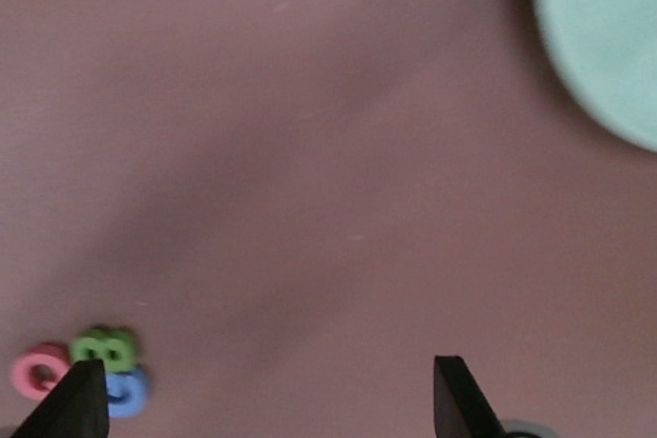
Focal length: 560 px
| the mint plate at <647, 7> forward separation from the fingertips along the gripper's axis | 11 cm. |
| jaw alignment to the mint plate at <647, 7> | Right by 17 cm and up by 12 cm. |
